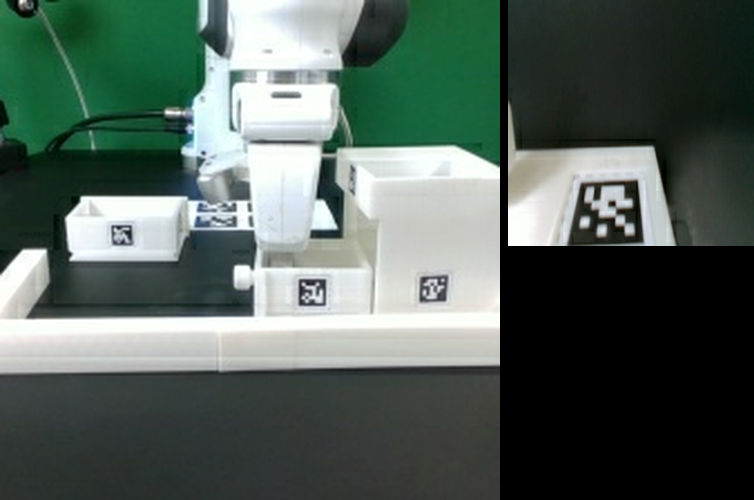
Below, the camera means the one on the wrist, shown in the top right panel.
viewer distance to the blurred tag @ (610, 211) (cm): 6.3
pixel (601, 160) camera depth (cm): 7.9
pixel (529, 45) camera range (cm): 8.3
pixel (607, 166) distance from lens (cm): 7.6
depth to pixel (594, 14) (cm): 8.0
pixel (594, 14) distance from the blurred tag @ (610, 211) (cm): 4.4
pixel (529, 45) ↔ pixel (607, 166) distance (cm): 4.3
